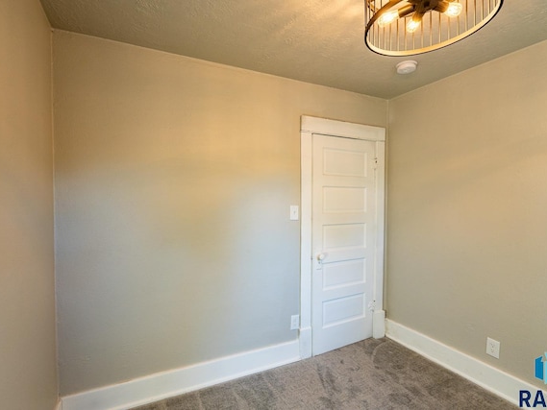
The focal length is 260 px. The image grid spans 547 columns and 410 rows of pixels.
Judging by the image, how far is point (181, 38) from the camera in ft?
5.37

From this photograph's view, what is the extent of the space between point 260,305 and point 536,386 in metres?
1.85

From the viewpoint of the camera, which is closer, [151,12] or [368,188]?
[151,12]

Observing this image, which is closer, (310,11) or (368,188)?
(310,11)

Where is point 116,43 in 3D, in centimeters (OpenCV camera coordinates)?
(-100, -103, 166)

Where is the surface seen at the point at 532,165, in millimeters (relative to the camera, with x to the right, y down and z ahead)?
(1666, -254, 1742)

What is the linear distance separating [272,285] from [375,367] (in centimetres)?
107

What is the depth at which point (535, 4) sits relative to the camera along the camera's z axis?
1.36m

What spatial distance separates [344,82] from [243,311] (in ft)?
6.78

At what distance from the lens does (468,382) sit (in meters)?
1.99

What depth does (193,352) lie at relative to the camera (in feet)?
6.23

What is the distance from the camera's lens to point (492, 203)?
1921 millimetres

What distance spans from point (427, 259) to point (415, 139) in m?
1.08

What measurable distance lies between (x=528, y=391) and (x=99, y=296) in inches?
110

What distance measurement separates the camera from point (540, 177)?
5.60 ft

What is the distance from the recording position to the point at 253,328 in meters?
2.09

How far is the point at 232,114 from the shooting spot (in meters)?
1.99

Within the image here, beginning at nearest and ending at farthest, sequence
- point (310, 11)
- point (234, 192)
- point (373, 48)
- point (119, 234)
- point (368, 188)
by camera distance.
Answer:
point (373, 48), point (310, 11), point (119, 234), point (234, 192), point (368, 188)

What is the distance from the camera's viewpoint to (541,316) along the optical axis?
5.60ft

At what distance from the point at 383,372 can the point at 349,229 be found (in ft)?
3.82

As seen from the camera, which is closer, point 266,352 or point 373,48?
point 373,48

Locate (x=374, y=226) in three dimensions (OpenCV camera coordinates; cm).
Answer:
(99, 21, 263)

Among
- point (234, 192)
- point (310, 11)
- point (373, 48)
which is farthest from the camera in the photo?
point (234, 192)
